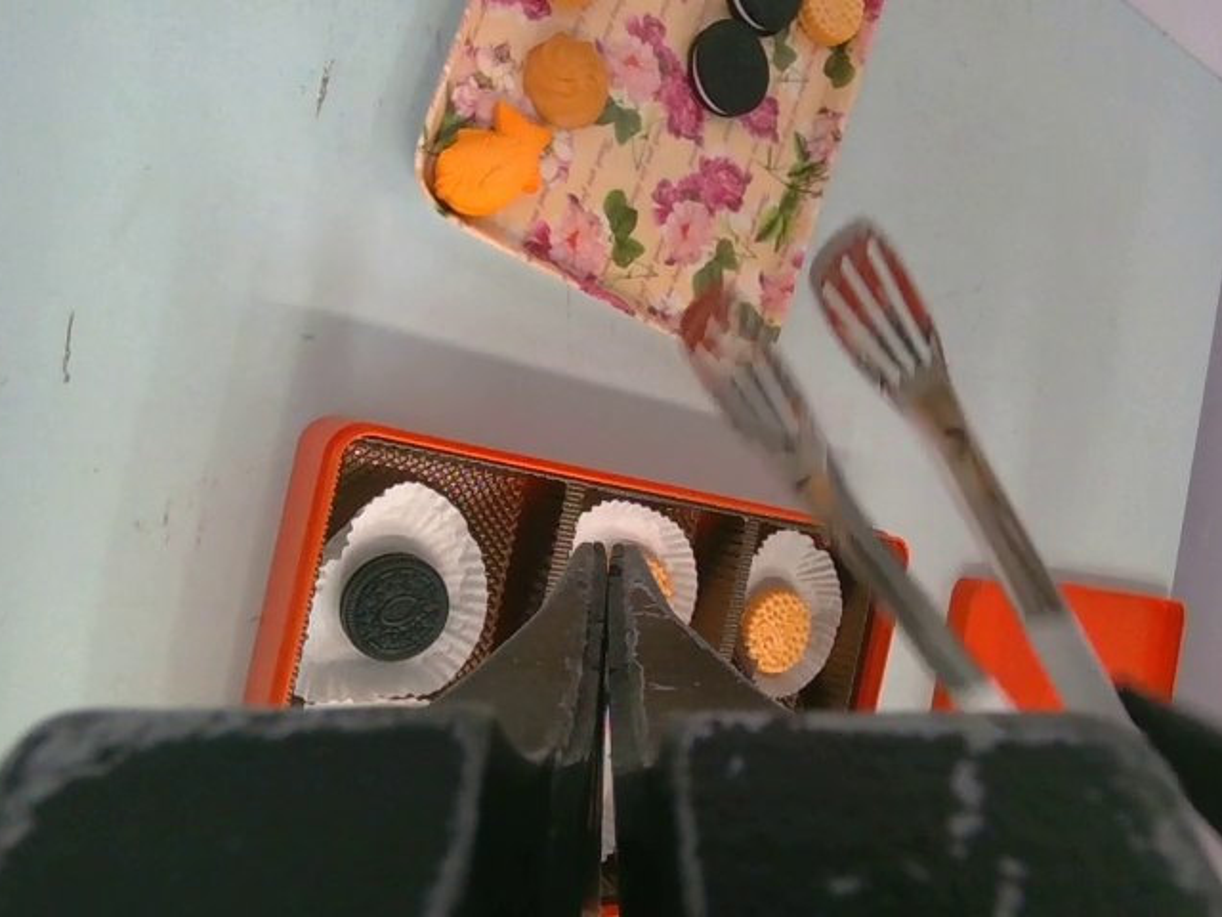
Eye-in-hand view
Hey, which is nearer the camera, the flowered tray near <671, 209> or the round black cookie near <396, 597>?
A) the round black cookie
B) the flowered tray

A

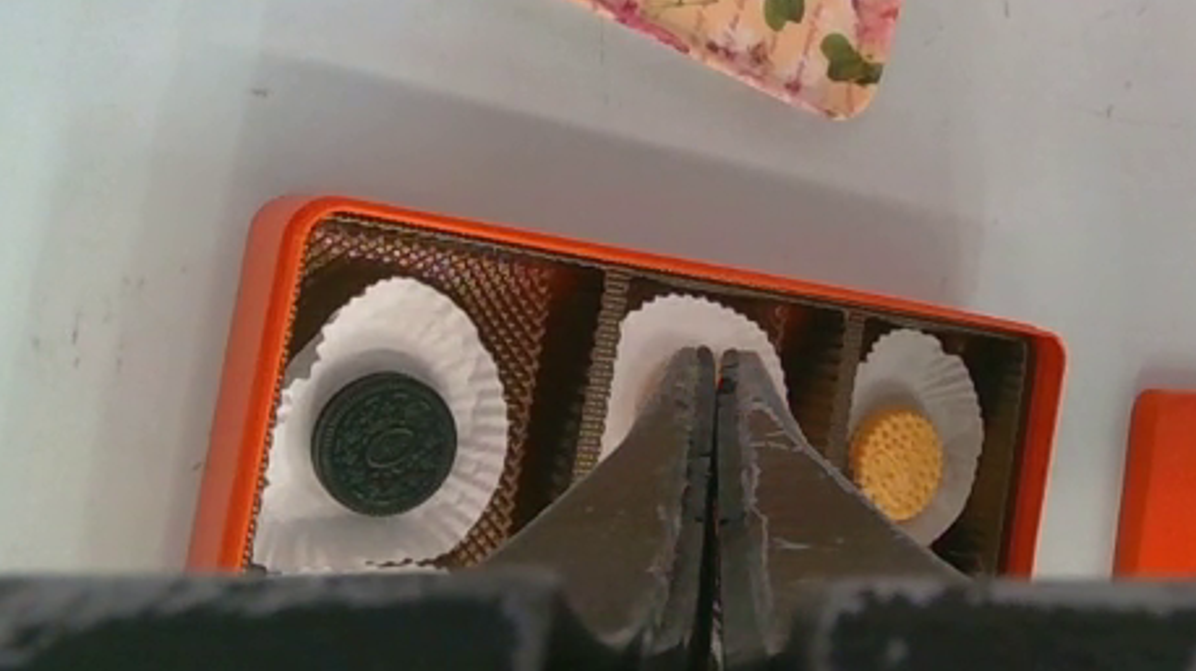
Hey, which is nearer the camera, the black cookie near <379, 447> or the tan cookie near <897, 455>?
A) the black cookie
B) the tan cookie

A

